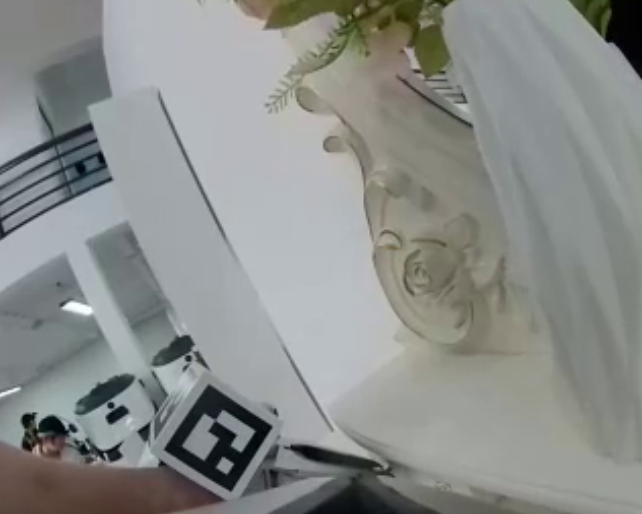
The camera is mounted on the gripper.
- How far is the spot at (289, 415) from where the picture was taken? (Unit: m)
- 0.928 meters
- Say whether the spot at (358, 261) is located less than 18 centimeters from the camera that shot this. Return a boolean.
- false
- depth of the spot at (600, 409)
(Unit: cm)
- 8.8 centimeters
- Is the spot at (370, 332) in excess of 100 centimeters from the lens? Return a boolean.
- false
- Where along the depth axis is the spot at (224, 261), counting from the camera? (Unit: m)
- 0.981 meters
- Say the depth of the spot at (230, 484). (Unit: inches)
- 6.2 inches
